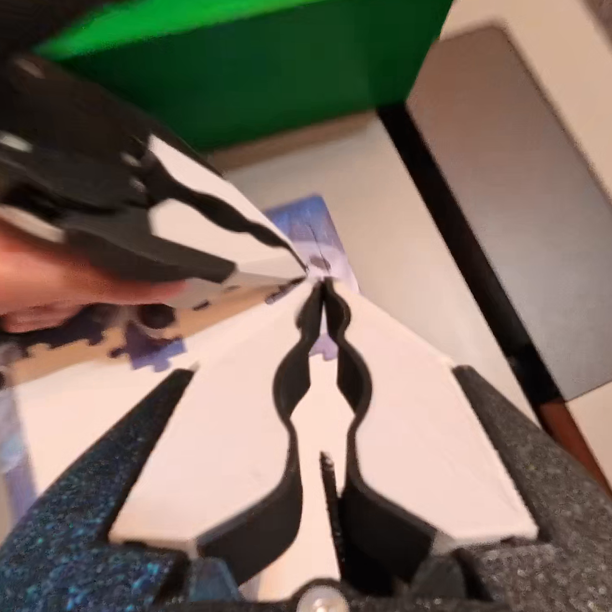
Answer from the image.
How far away from the viewer does point x=340, y=273 sit?
roughly 27.2 centimeters

How far away from the viewer does point x=91, y=231 sit?
roughly 16.0 centimeters

How far away from the viewer does point x=181, y=284 sit?
roughly 21.8 centimeters

How far away from the viewer does point x=286, y=448 sit?
roughly 7.6 centimeters

How far away from the viewer does point x=14, y=126 sit?
roughly 15.5 centimeters

How far away from the viewer does point x=52, y=413 sit?
roughly 25.0 centimeters

Point x=495, y=361: more than 11 centimeters from the lens or not? (yes/no)
yes

How far is it from point x=52, y=413 over to point x=286, y=448?
roughly 22.3 centimeters

